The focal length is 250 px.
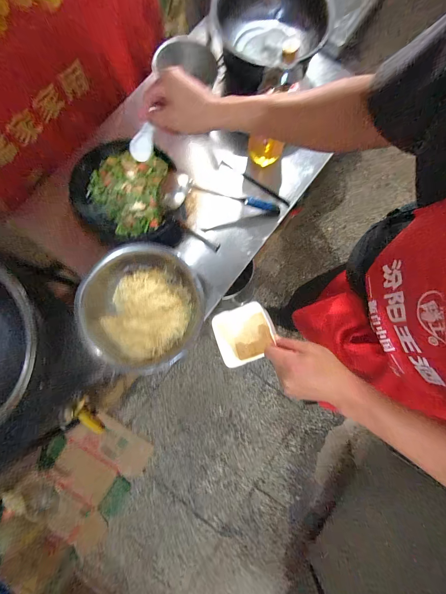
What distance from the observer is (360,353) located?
500 millimetres

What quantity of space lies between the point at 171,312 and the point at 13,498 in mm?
1333

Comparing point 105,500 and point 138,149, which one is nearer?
point 138,149

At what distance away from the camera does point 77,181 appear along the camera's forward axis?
732 millimetres

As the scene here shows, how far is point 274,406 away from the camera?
143.9cm

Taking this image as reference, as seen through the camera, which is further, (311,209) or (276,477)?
(311,209)

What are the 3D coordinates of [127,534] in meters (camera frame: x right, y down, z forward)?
(-0.512, 1.283, 1.346)

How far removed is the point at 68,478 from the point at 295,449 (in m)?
1.230

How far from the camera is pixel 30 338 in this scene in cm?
74.9

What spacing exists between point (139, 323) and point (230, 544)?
1.459 metres

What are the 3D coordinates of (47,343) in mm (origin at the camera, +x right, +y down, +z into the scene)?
(-561, 149, 797)

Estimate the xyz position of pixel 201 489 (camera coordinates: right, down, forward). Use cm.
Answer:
(-11.9, 105.6, 136.5)

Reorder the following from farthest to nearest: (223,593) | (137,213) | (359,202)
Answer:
(359,202), (223,593), (137,213)

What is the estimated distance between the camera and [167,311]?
0.650 meters

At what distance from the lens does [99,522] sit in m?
1.320

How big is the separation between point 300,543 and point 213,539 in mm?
454

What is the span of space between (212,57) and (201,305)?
2.847 feet

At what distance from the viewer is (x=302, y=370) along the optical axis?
363mm

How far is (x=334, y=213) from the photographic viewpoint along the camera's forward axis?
168.3 cm

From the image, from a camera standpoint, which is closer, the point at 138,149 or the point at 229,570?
the point at 138,149

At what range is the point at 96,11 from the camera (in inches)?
32.26

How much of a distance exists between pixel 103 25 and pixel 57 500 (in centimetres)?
206.1

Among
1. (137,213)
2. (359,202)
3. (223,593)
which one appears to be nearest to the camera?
(137,213)
